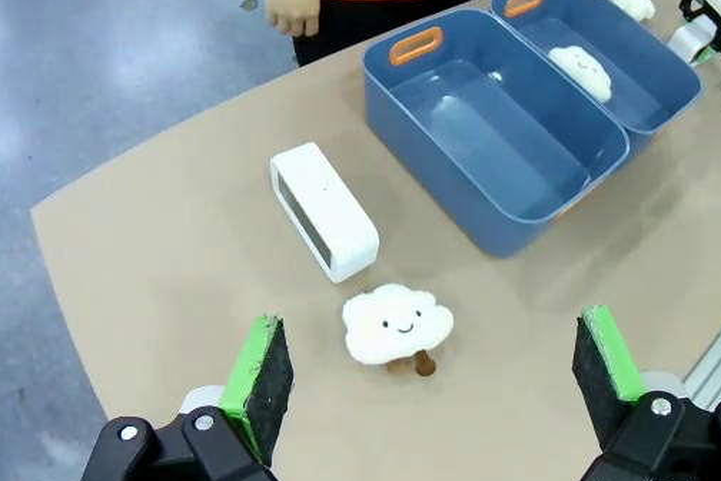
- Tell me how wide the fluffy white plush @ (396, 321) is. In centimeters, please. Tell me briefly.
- 9.6 centimeters
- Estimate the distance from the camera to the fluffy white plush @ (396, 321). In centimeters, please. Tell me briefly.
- The depth is 45.1 centimeters.
